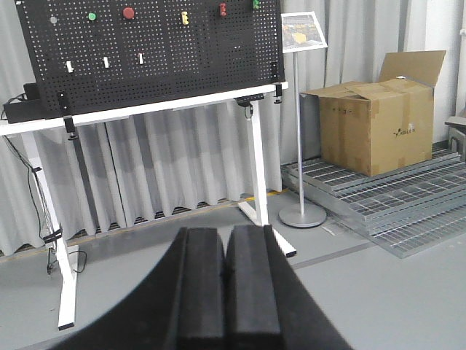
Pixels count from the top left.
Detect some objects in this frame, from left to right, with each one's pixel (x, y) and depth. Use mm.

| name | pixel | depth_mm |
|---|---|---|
| black pegboard | [104, 55] | 1316 |
| gray curtain | [143, 166] | 2155 |
| metal sign stand | [302, 214] | 2113 |
| cardboard box | [369, 129] | 1991 |
| metal wire rack | [406, 211] | 1889 |
| gray curtain | [461, 94] | 2727 |

